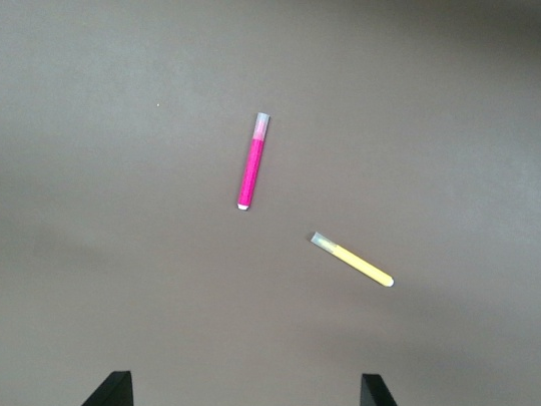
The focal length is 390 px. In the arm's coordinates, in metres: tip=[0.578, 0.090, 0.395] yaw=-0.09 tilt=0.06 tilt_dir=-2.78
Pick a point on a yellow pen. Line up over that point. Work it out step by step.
Yellow pen: pixel (325, 243)
Going straight down, the gripper lands at: (282, 243)
Error right in the picture ≈ 0.060 m
Error up in the picture ≈ 0.002 m
Picture right, in the arm's axes = (cos(yaw), sin(yaw)) = (cos(-0.09), sin(-0.09)) = (0.996, -0.090)
Picture up, in the arm's axes = (-sin(yaw), cos(yaw)) = (0.090, 0.996)
Move = error right × picture right + error up × picture up = 0.060 × (0.996, -0.090) + 0.002 × (0.090, 0.996) = (0.060, -0.003) m
Target = tip + move = (0.578, 0.090) + (0.060, -0.003) = (0.638, 0.087) m
Length of the move = √(0.060² + (-0.003)²) = 0.060 m
Lined up before moving (within 0.02 m)? 0.060 ≥ 0.02, so no
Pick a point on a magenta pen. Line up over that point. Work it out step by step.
Magenta pen: pixel (252, 160)
Going straight down, the gripper lands at: (282, 243)
Error right in the picture ≈ -0.040 m
Error up in the picture ≈ 0.118 m
Picture right, in the arm's axes = (cos(yaw), sin(yaw)) = (cos(-0.09), sin(-0.09)) = (0.996, -0.090)
Picture up, in the arm's axes = (-sin(yaw), cos(yaw)) = (0.090, 0.996)
Move = error right × picture right + error up × picture up = -0.040 × (0.996, -0.090) + 0.118 × (0.090, 0.996) = (-0.029, 0.121) m
Target = tip + move = (0.578, 0.090) + (-0.029, 0.121) = (0.549, 0.211) m
Length of the move = √((-0.029)² + 0.121²) = 0.124 m
Lined up before moving (within 0.02 m)? 0.124 ≥ 0.02, so no
